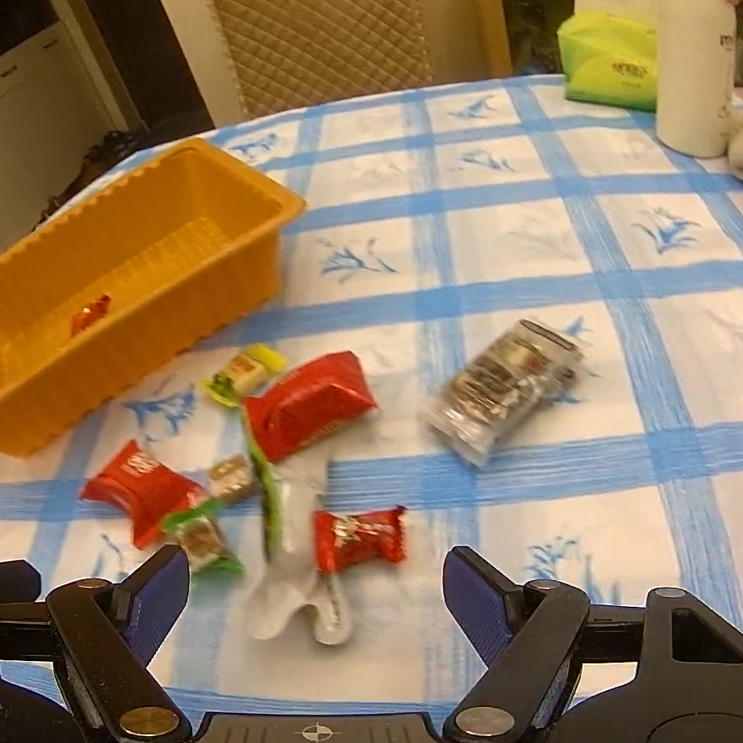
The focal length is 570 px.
What's the grasp width for the red packet seen at (324, 395) in cm?
3.5 cm
What's the range from the camera to the small red candy seen at (132, 482) in cm?
27.9 cm
depth from camera for the orange tray
Measure in cm.
46.3 cm
How long is the red packet seen at (324, 395), measured along its longest visible side in cm?
6.1 cm
Give the depth of the red packet seen at (324, 395) relative to the camera. Measure in cm.
27.0 cm
